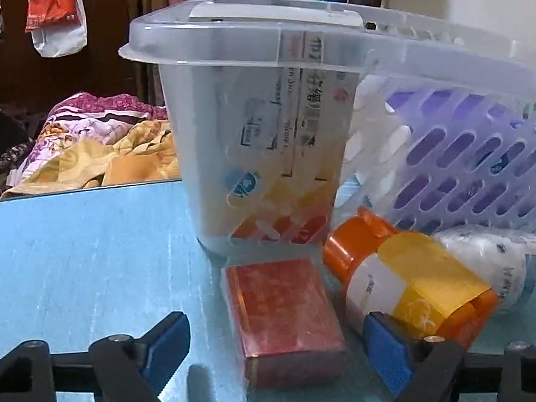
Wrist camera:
Question: So in this shot, is the orange bottle near (x=407, y=276) right or left of the red box near (x=283, y=319)?
A. left
B. right
Answer: B

Question: With the wrist camera held in place, toward which side should the white bottle near (x=507, y=262) be moved to centre it horizontally in the image?
A. left
B. right
Answer: A

Question: Does the red box near (x=283, y=319) measure under 0.09 m across?
A. No
B. Yes
Answer: B

